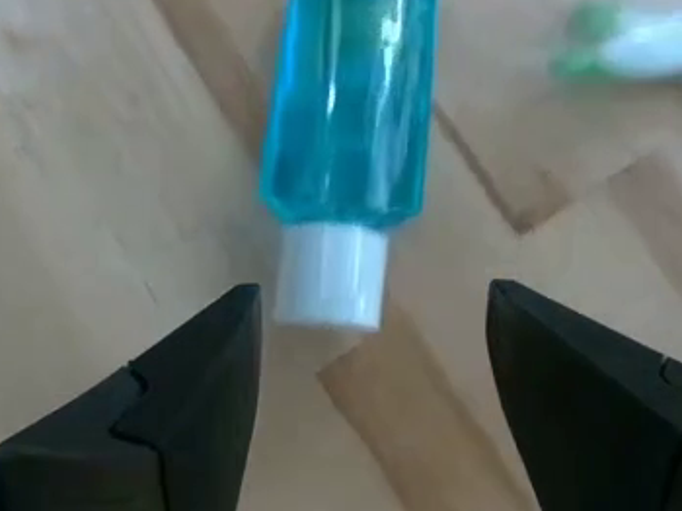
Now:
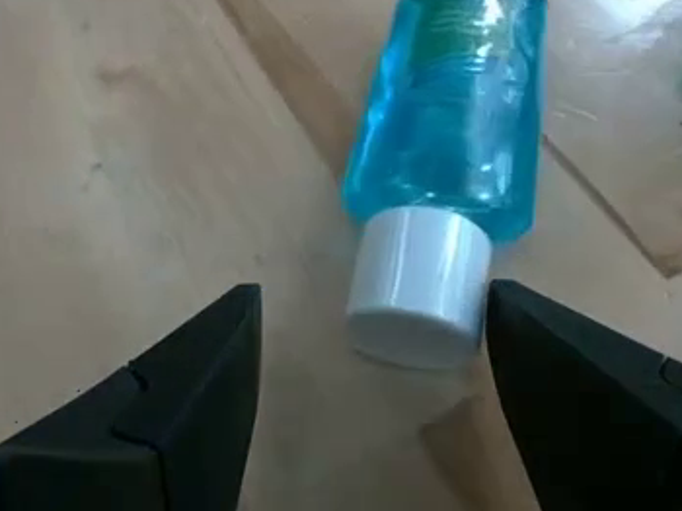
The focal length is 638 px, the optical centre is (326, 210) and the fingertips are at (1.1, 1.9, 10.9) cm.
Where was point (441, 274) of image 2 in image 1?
[355, 286]
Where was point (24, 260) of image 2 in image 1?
out of view
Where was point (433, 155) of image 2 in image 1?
[344, 170]
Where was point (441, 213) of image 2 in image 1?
[349, 229]
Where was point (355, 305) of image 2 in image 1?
[286, 309]
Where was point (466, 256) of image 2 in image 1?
[370, 265]
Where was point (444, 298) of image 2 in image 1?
[359, 307]
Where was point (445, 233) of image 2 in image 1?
[354, 248]
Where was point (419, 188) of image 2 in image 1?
[332, 202]
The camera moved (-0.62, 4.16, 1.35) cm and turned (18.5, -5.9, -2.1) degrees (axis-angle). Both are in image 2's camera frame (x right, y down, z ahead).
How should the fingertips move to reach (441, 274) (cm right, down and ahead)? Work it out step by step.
Same point in image 1: (355, 286)
Lens distortion: small
With the camera's turn undone = (355, 286) rotated by (-18.5, 5.9, 2.1) degrees = (421, 516)
Parallax in y = 516 − 274 = 242 px
Pixels from centre = 516 − 210 = 306 px
Depth = (focal length × move down − pixels from centre × move ahead) / parallax = (638 × 4.16 − 306 × 1.35) / 242 = (2654.08 − 413.1) / 242 = 2240.98 / 242 = 9.3 cm
Right of the camera = (x − centre x) × depth / focal length = (441 − 326) × 9.3 / 638 = 1.7 cm
Down from the camera = (y − centre y) × depth / focal length = (274 − 210) × 9.3 / 638 = 0.9 cm
From the fingertips = (right, down, depth) − fingertips = (1.7, 0.9, 9.3) − (1.1, 1.9, 10.9) = (0.6, -1.0, -1.6) cm
Between the fingers? maybe
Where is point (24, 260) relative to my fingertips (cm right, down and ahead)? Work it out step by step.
Same point in image 1: out of view, so can't triangulate
Estimated depth ≈ 12.9 cm
Right of the camera = (x − centre x) × depth / focal length = (24 − 326) × 12.9 / 638 = -6.1 cm
Down from the camera = (y − centre y) × depth / focal length = (260 − 210) × 12.9 / 638 = 1.0 cm
From the fingertips = (right, down, depth) − fingertips = (-6.1, 1.0, 12.9) − (1.1, 1.9, 10.9) = (-7.2, -0.9, 2.0) cm
Between the fingers? no
